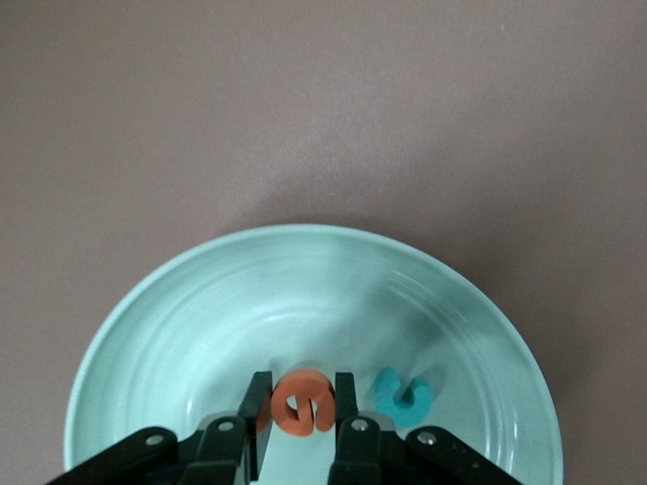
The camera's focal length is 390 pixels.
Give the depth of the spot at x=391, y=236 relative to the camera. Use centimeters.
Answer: Approx. 16.9 cm.
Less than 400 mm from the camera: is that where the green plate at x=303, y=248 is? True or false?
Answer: True.
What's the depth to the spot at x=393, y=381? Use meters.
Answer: Approx. 0.166 m.
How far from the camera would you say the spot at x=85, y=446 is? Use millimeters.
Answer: Approx. 161 mm.
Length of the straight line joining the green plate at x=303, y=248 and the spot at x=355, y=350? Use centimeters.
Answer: Approx. 5.1 cm.
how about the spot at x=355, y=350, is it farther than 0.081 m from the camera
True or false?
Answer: True.
